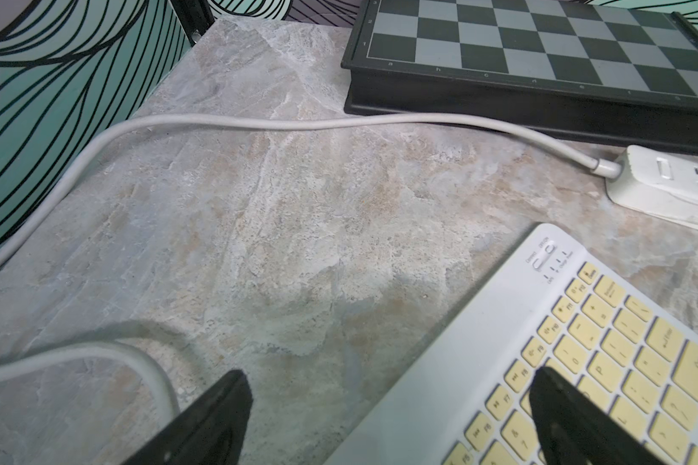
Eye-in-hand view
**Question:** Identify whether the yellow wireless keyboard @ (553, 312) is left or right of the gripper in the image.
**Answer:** right

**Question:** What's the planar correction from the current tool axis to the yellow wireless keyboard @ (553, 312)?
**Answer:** right: 10.1 cm; down: 3.8 cm

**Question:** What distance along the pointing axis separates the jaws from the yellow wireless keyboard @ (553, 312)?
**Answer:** 6.9 cm

